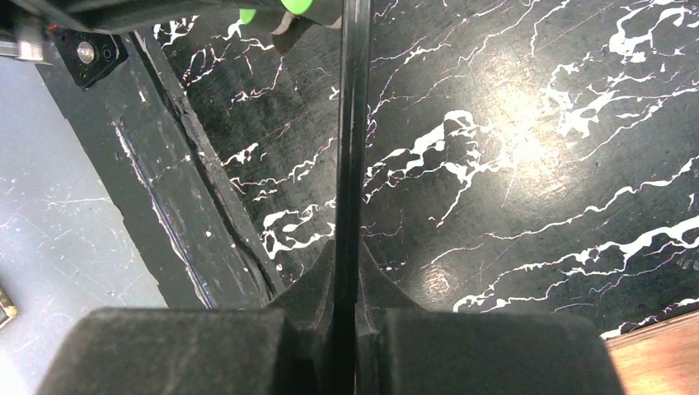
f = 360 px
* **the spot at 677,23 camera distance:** 22 cm
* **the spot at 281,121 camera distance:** 31 cm
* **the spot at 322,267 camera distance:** 11 cm
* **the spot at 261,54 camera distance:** 30 cm
